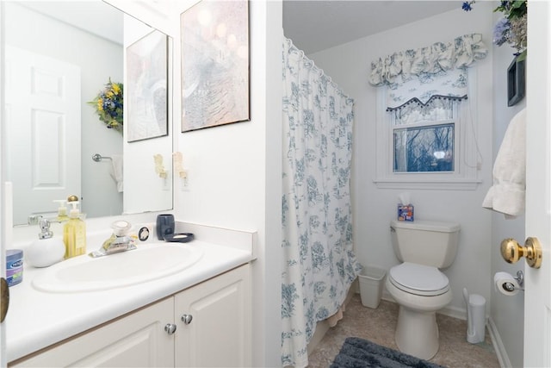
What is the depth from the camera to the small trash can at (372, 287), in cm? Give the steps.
Edge pixels: (373, 266), (366, 307)
True size across the line of sight ≈ 36.5 cm
Size in the image = √((373 − 366)² + (307 − 266)²) = 42 px
Focal length ≈ 250 px
Depth = focal length × true size ÷ size in the image = 250 × 36.5 ÷ 42 = 217.3 cm
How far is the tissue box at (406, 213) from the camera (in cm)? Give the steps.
Edge pixels: (405, 204), (405, 221)
True size across the line of sight ≈ 14.7 cm
Size in the image = 221 − 204 = 17 px
Depth = focal length × true size ÷ size in the image = 250 × 14.7 ÷ 17 = 216.2 cm
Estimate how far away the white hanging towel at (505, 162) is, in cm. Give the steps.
Edge pixels: (525, 108), (495, 211)
True size across the line of sight ≈ 34.6 cm
Size in the image = √((525 − 495)² + (211 − 108)²) = 107 px
Depth = focal length × true size ÷ size in the image = 250 × 34.6 ÷ 107 = 80.8 cm
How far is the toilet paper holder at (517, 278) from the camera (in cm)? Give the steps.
Edge pixels: (502, 284), (524, 284)
True size across the line of sight ≈ 7.6 cm
Size in the image = 524 − 502 = 22 px
Depth = focal length × true size ÷ size in the image = 250 × 7.6 ÷ 22 = 86.4 cm
